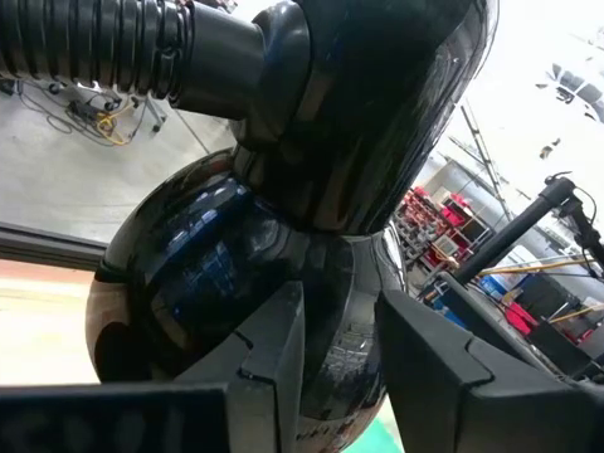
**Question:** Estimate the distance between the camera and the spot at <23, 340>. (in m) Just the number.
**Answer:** 0.24

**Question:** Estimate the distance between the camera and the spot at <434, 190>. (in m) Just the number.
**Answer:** 3.29

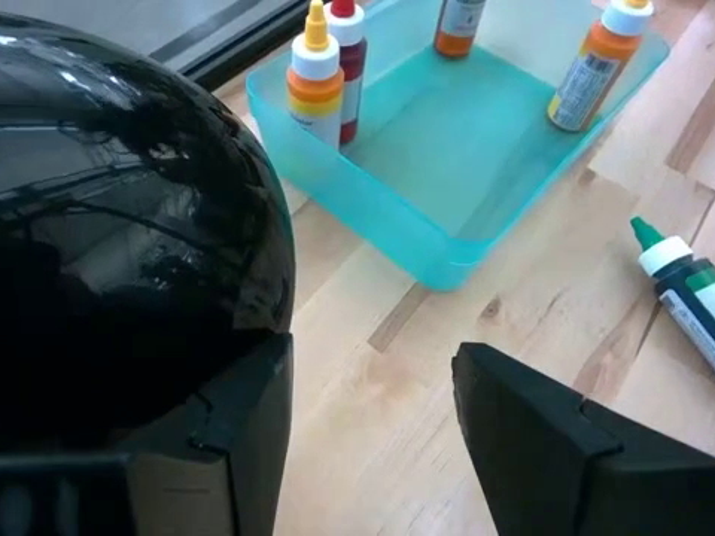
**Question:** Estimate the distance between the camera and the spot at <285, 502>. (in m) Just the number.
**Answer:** 0.24

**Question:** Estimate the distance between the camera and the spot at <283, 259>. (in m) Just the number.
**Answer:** 0.11

